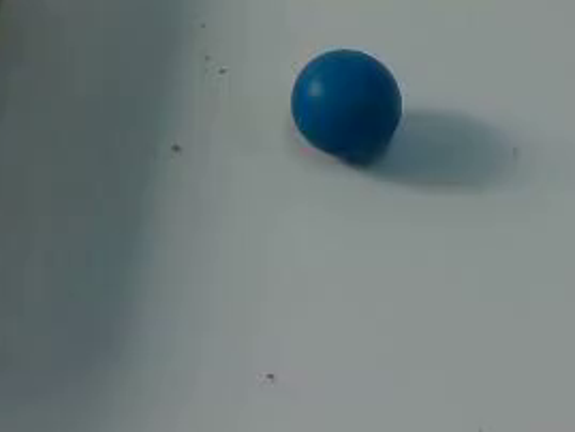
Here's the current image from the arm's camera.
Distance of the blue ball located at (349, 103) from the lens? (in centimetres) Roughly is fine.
48cm.

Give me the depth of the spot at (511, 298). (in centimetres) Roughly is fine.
It's roughly 46cm from the lens.

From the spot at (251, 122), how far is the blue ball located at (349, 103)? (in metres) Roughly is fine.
About 0.06m, straight-line.

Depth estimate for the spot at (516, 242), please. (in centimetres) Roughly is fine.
Its depth is about 48cm.

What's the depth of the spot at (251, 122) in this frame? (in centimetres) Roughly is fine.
Its depth is about 53cm.

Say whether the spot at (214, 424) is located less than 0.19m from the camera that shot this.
No.

